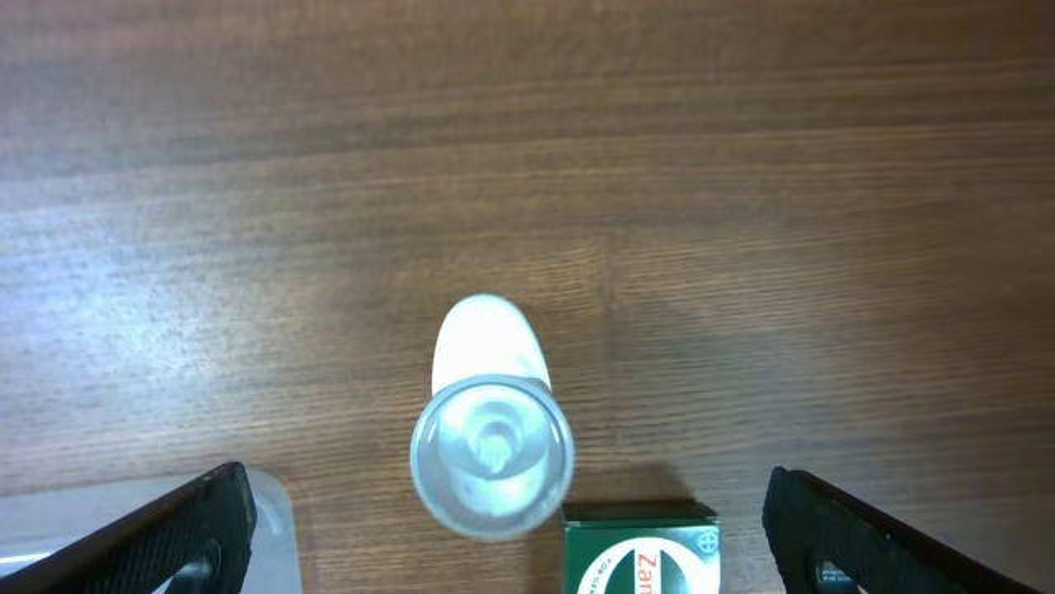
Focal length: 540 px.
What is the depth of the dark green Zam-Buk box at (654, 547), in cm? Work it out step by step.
Actual size ≈ 6.1 cm
Edge pixels: (566, 547), (719, 547)
Size in the image = 719 − 566 = 153 px
Depth = focal length × actual size ÷ size in the image = 540 × 6.1 ÷ 153 = 21.5 cm
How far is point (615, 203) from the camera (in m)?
0.240
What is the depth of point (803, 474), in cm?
8.7
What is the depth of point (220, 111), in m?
0.235
